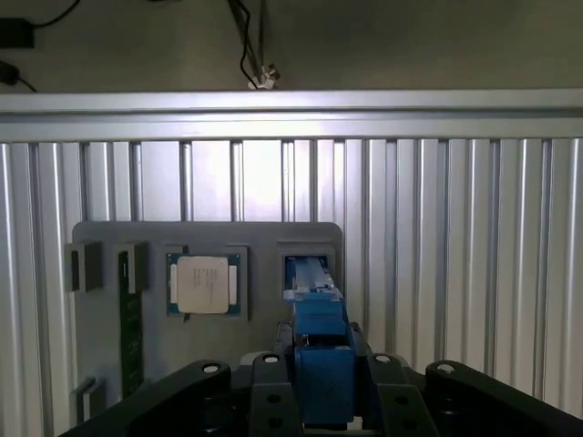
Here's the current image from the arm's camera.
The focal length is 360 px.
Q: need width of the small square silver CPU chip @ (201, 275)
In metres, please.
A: 0.04
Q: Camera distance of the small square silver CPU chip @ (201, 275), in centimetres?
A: 26
